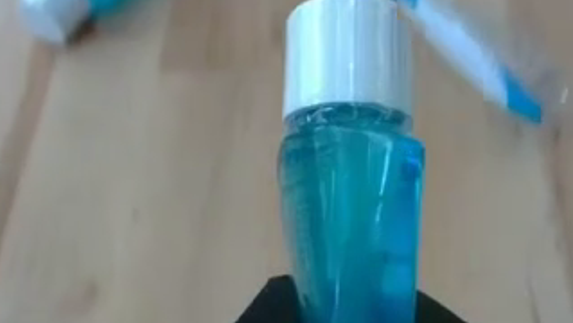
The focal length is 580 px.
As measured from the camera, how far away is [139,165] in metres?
0.203

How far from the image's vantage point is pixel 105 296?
6.92 inches

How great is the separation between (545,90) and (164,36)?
0.478 ft

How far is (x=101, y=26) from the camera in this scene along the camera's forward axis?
0.806ft

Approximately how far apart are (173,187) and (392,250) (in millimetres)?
122

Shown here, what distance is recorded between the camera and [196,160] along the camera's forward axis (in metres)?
0.202

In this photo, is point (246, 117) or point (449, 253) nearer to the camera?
point (449, 253)

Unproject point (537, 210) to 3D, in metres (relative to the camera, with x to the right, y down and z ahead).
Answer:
(0.078, 0.015, 0.180)

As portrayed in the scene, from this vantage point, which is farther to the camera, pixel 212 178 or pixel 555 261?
pixel 212 178

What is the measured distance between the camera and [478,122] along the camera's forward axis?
200mm

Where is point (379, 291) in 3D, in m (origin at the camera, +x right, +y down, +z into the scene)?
(0.014, 0.019, 0.084)

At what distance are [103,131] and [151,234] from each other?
4.9 centimetres

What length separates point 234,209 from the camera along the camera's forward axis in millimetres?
190

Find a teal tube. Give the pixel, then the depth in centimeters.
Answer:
(349, 218), 8.8 centimeters

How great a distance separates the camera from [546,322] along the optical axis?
0.523ft

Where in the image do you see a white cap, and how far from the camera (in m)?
(347, 51), 0.095 m

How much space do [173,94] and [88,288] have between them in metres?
0.079

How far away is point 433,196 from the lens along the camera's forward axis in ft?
0.609
